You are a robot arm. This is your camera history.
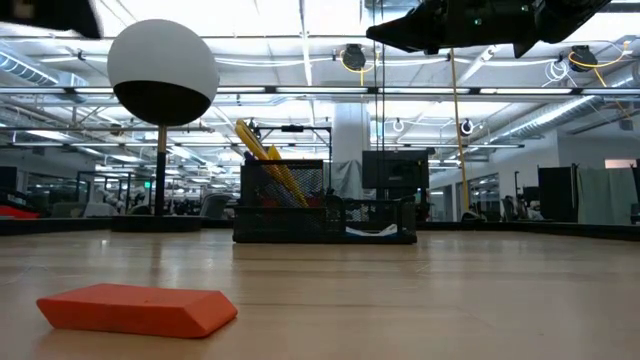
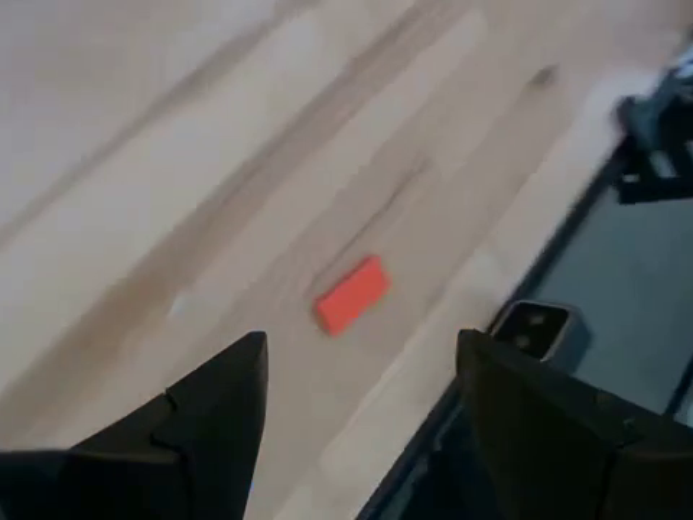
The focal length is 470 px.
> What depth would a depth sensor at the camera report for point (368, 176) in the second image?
That's 0.267 m.
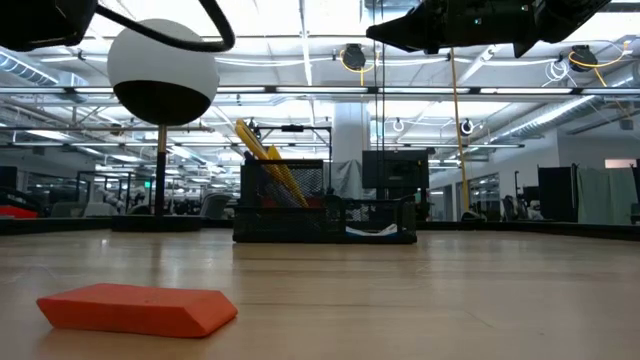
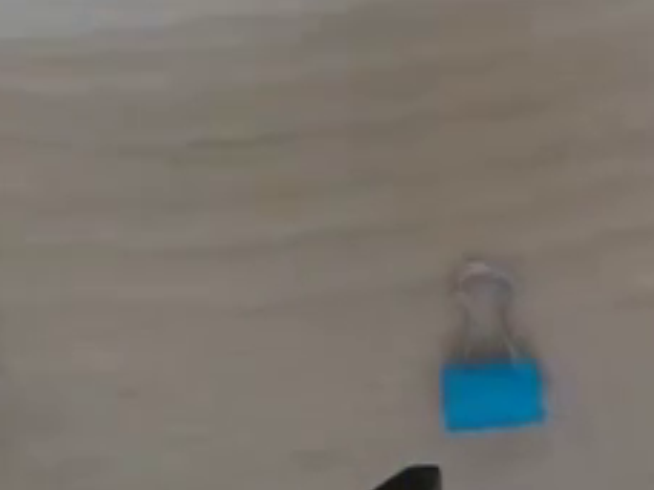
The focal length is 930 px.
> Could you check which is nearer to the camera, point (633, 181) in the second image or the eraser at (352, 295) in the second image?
The eraser at (352, 295) in the second image.
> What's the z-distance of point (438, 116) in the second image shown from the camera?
The depth is 0.293 m.
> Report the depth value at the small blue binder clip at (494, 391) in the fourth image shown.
0.135 m.
